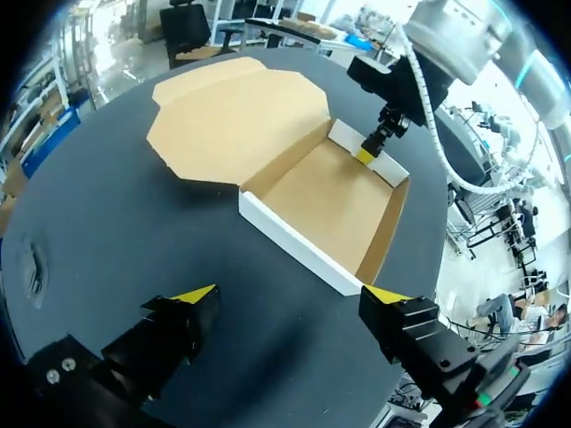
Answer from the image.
- From the viewpoint of this shot, is the spot at x=299, y=250 under 70 mm away?
(A) Yes
(B) No
- B
- Identify whichever of the spot at x=336, y=103 and the spot at x=411, y=103 lies farther from the camera.
(A) the spot at x=411, y=103
(B) the spot at x=336, y=103
- B
- distance from the spot at x=336, y=103 to the spot at x=411, y=103?
(A) 1141 mm
(B) 536 mm
(C) 2427 mm
(D) 252 mm
- D
- How far does the camera sit from the spot at x=127, y=275?
(A) 220 mm
(B) 91 mm
(C) 141 mm
(D) 343 mm
- C
- How far from the spot at x=436, y=162 is the spot at x=299, y=250?
(A) 899 mm
(B) 491 mm
(C) 1648 mm
- B
